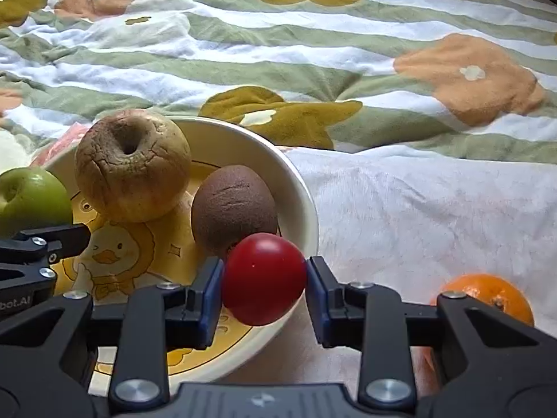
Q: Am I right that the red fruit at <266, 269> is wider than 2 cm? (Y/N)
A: Y.
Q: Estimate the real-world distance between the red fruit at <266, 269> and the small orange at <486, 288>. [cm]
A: 11.9 cm.
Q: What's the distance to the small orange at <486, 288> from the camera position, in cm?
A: 18.0 cm.
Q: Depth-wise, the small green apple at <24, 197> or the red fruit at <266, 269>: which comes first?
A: The red fruit.
